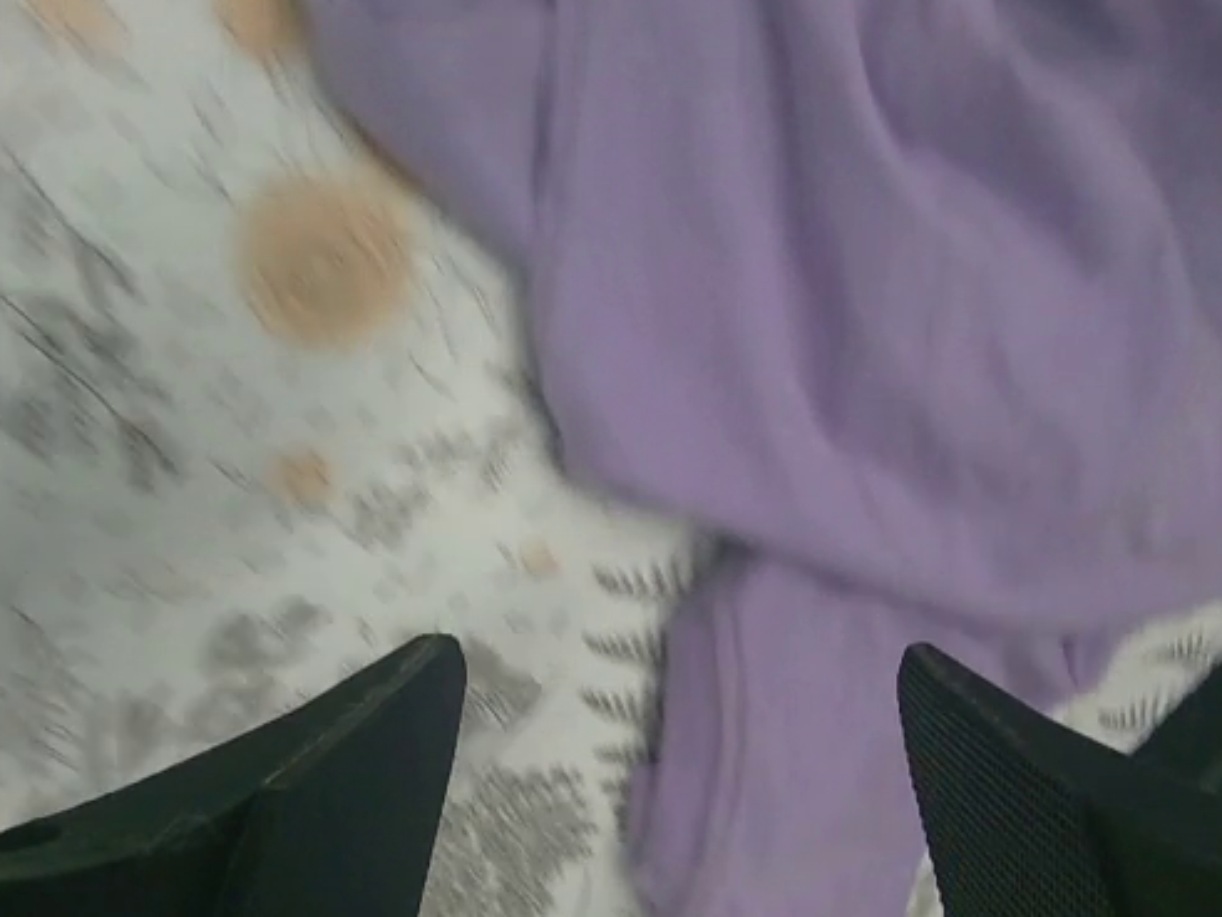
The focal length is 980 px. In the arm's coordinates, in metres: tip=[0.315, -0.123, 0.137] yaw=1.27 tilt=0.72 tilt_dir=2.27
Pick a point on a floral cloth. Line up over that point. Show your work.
Floral cloth: at (229, 436)
Going straight down, the gripper lands at: (470, 485)
Offset right in the image ≈ -0.057 m
Offset up in the image ≈ 0.018 m
Image right, in the arm's axes = (cos(yaw), sin(yaw)) = (cos(1.27), sin(1.27)) = (0.296, 0.955)
Image up, in the arm's axes = (-sin(yaw), cos(yaw)) = (-0.955, 0.296)
Move = offset right * image right + offset up * image up = -0.057 * (0.296, 0.955) + 0.018 * (-0.955, 0.296) = (-0.034, -0.049) m
Goal = tip + move = (0.315, -0.123) + (-0.034, -0.049) = (0.281, -0.172) m
Length of the move = sqrt((-0.034)^2 + (-0.049)^2) = 0.060 m
Already lined up (within 0.02 m)? 0.060 >= 0.02, so no
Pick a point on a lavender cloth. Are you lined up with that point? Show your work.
Lavender cloth: at (925, 247)
Going straight down, the gripper lands at: (470, 485)
Offset right in the image ≈ 0.112 m
Offset up in the image ≈ 0.062 m
Image right, in the arm's axes = (cos(yaw), sin(yaw)) = (cos(1.27), sin(1.27)) = (0.296, 0.955)
Image up, in the arm's axes = (-sin(yaw), cos(yaw)) = (-0.955, 0.296)
Move = offset right * image right + offset up * image up = 0.112 * (0.296, 0.955) + 0.062 * (-0.955, 0.296) = (-0.026, 0.125) m
Goal = tip + move = (0.315, -0.123) + (-0.026, 0.125) = (0.289, 0.002) m
Length of the move = sqrt((-0.026)^2 + 0.125^2) = 0.128 m
Lined up (within 0.02 m)? 0.128 >= 0.02, so no
